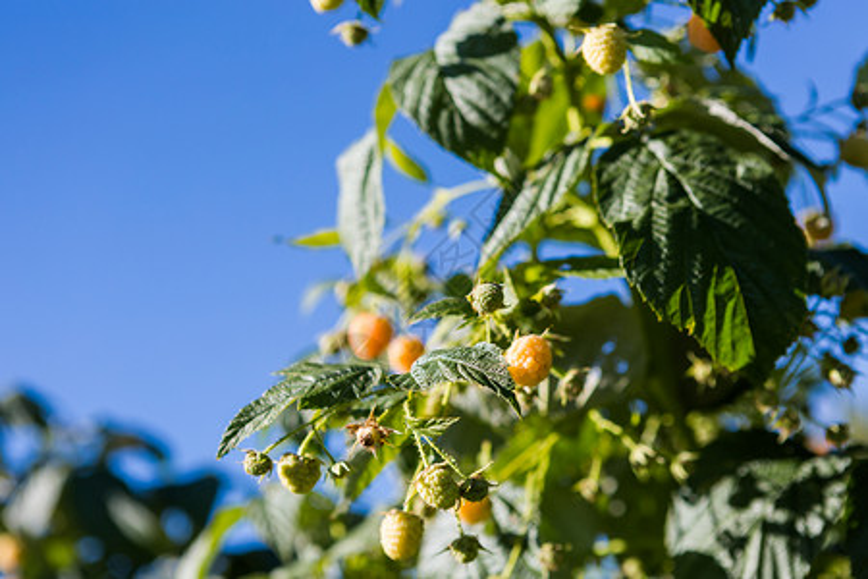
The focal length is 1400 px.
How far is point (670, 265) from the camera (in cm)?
53.8
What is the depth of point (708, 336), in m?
0.538
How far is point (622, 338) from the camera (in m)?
0.631
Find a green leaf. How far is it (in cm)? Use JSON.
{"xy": [708, 244], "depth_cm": 54.5}
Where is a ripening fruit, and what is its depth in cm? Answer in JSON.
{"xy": [529, 359], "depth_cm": 49.2}
